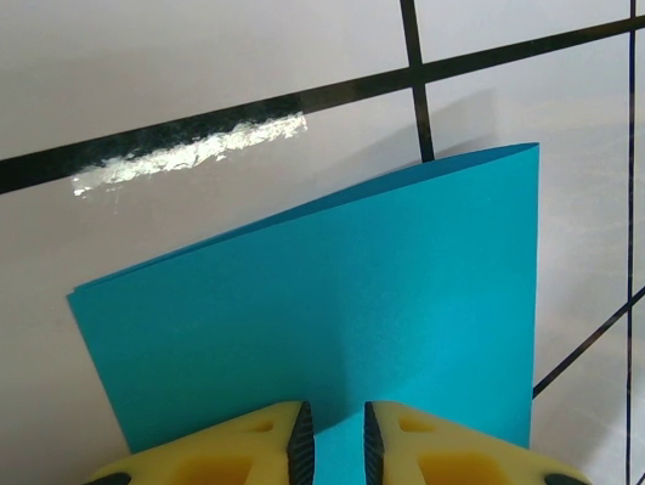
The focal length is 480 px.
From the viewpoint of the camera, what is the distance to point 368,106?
3.62 inches

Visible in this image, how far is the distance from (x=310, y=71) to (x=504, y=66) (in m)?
0.057

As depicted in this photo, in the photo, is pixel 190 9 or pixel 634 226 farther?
pixel 634 226

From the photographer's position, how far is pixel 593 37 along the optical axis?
13.6cm

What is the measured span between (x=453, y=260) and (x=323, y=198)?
0.032 m

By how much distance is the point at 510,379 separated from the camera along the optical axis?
4.80 inches

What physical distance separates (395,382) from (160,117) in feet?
0.225

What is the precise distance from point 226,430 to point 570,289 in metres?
0.121

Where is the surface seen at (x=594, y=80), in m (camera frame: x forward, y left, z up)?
(0.140, -0.081, 0.048)

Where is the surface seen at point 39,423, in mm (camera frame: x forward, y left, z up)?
(66, 39, -25)

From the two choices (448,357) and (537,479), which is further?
(448,357)

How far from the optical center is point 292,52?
0.265 ft

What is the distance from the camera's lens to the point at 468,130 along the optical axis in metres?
0.110

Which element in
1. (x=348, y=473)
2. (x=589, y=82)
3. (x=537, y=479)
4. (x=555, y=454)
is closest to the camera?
(x=537, y=479)

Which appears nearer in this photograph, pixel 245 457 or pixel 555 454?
pixel 245 457

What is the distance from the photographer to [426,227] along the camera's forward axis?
9.4cm

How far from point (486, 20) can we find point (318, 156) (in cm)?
5.6

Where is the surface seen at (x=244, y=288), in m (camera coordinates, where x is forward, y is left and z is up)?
(0.078, 0.013, -0.008)

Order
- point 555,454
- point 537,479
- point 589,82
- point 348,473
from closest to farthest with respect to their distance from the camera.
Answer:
point 537,479
point 348,473
point 589,82
point 555,454

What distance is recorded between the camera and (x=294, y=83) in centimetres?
8.2

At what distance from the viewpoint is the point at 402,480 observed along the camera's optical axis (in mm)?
61

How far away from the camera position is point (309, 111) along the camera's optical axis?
8.4 cm

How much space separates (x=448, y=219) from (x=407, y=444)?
1.77 inches
